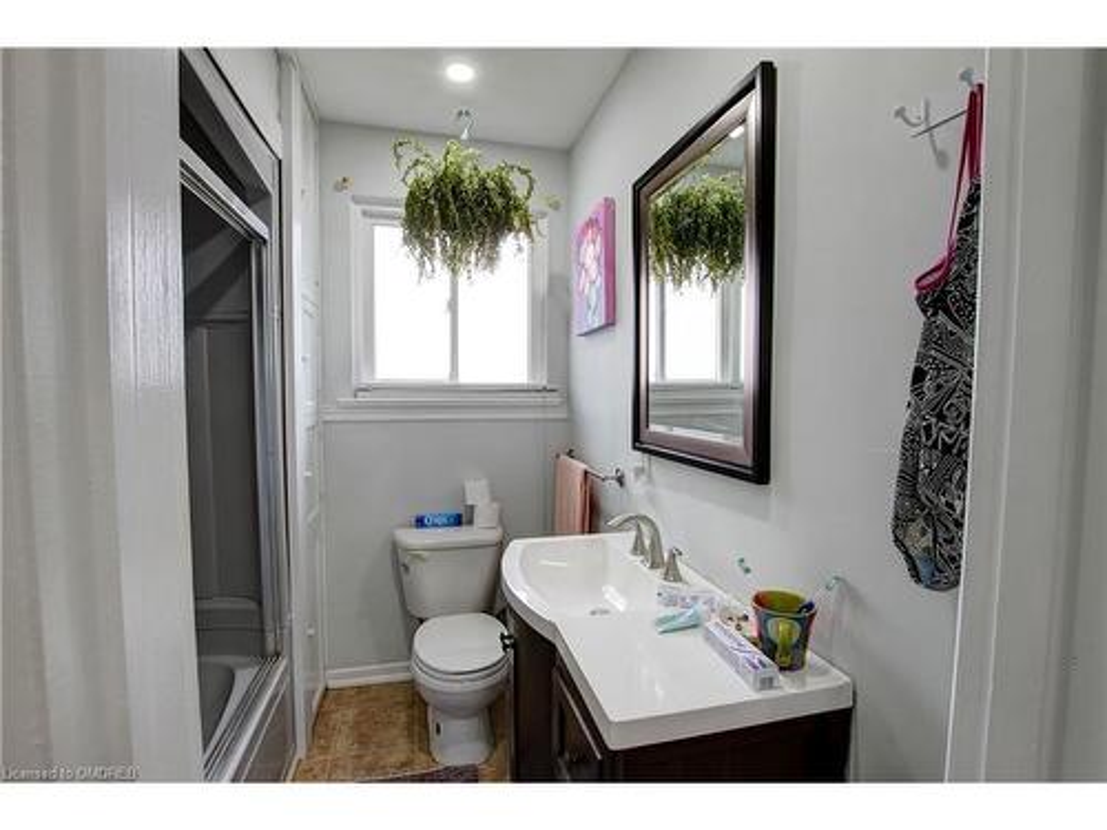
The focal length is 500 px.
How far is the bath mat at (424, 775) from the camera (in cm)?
173.5
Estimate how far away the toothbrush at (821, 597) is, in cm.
91.0
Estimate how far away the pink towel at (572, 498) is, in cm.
205.9
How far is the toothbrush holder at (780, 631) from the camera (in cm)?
89.9
